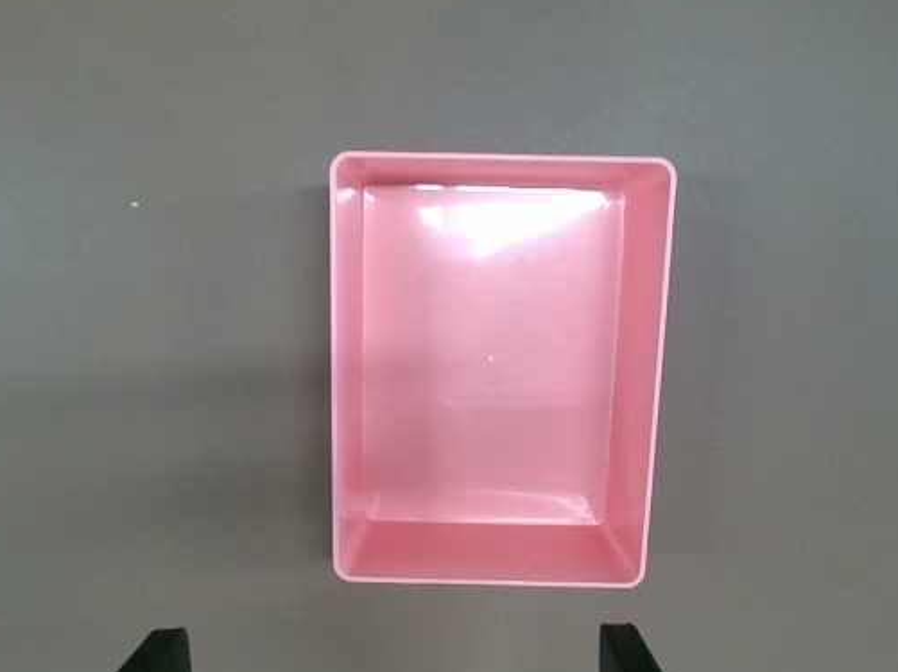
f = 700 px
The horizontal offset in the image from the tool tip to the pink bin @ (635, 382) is 16.8 centimetres right.
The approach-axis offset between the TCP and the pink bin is 38.8 centimetres.
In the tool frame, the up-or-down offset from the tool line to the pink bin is 1.6 centimetres up.
